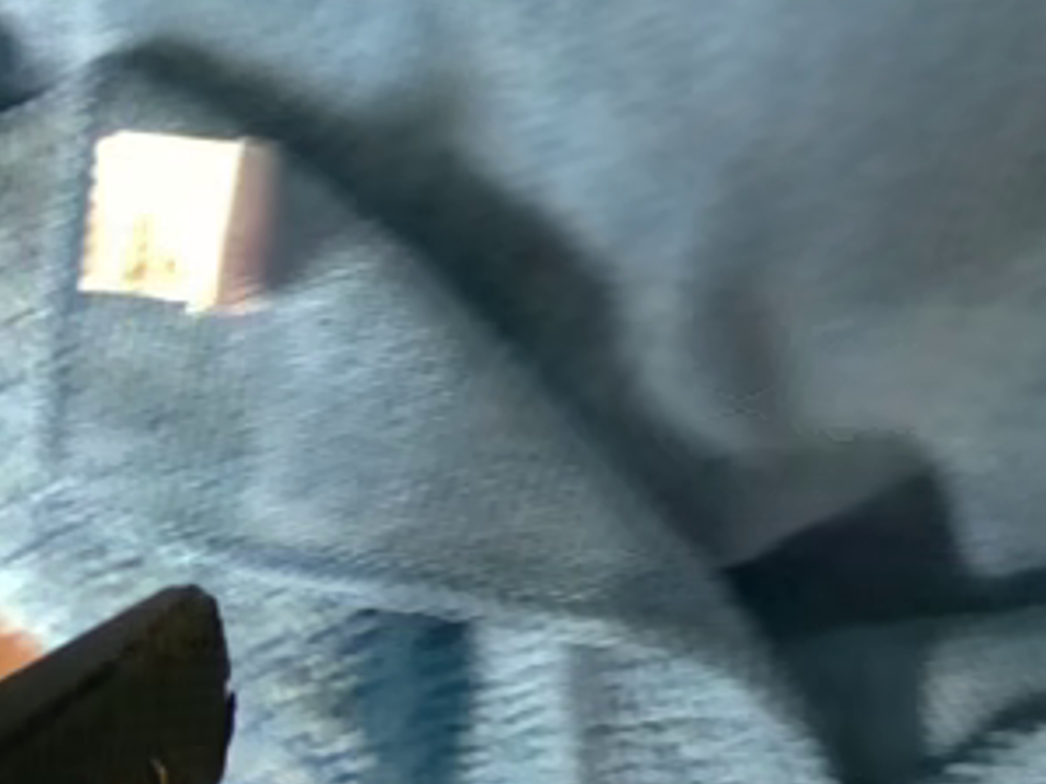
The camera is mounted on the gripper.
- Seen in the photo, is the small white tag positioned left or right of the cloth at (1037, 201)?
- left
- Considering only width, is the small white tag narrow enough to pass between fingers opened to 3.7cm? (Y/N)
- Y
